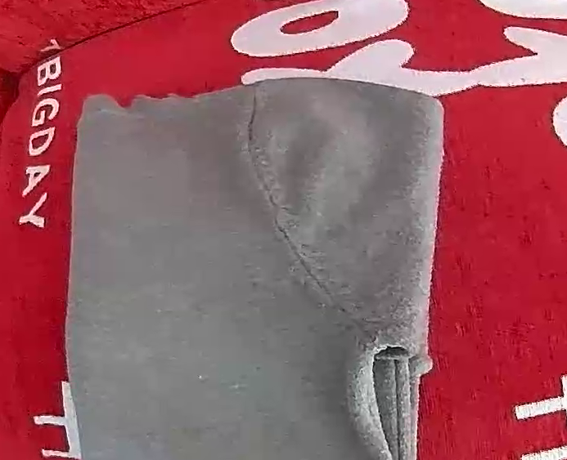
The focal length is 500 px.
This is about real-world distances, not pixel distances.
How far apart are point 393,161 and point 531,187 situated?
3.60 inches

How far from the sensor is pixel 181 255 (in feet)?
0.88

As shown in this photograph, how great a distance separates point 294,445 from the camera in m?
0.21

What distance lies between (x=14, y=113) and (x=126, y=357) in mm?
317

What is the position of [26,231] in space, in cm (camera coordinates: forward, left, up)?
(38.1, 21.2, 0.9)

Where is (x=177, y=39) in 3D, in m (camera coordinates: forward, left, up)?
(0.386, 0.086, 0.159)

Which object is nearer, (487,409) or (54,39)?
(487,409)

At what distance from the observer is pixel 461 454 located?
9.19 inches

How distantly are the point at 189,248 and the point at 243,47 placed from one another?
0.577 ft

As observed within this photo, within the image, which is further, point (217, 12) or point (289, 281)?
point (217, 12)

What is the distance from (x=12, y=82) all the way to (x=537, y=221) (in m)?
0.49

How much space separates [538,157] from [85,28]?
374 mm

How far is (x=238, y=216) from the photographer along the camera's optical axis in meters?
0.27

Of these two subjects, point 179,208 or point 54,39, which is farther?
point 54,39

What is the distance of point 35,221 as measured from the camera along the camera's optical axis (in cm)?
37.6

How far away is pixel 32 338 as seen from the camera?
13.33 inches

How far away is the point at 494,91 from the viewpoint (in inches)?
11.79

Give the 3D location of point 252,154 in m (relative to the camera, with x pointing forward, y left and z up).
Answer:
(0.278, 0.017, 0.042)

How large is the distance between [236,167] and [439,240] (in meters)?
0.12

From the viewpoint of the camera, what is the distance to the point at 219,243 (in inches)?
10.36

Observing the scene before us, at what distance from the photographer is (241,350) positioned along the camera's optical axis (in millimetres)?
242
